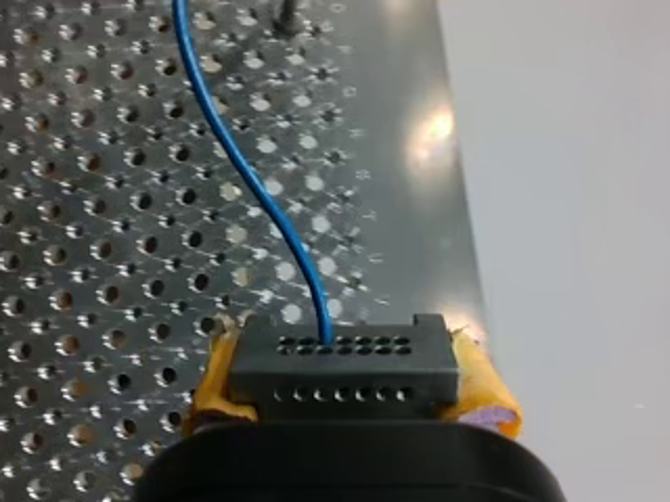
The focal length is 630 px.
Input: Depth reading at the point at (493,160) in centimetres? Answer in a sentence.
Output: The range from the camera to the point at (493,160) is 31.1 cm.
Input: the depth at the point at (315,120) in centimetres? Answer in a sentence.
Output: The point at (315,120) has a depth from the camera of 29.9 cm.
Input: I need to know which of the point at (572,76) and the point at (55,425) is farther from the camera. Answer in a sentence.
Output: Comparing the point at (55,425) and the point at (572,76), the more distant object is the point at (572,76).
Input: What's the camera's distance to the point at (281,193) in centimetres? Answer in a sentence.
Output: The distance between the lens and the point at (281,193) is 29.4 cm.
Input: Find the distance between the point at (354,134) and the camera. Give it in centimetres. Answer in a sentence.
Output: The point at (354,134) appears at a camera distance of 30.0 cm.
